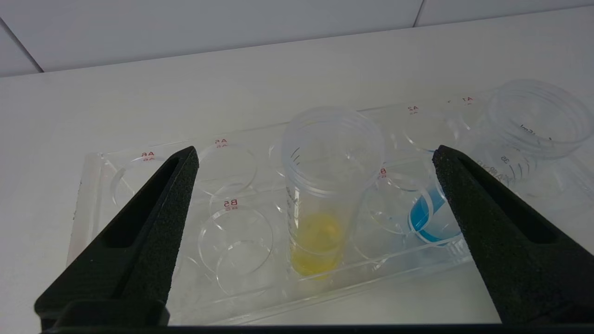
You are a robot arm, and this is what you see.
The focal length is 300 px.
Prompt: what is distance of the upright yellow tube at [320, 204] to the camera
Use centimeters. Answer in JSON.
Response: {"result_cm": 10.0}

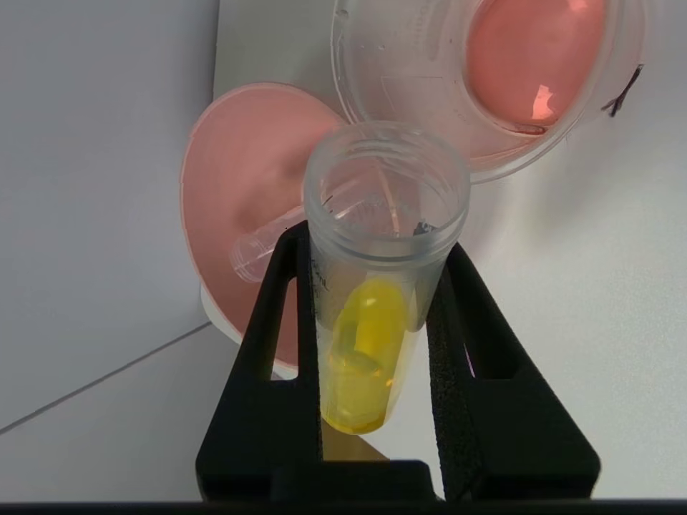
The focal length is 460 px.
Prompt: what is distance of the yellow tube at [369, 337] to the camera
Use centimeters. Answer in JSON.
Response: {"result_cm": 11.3}

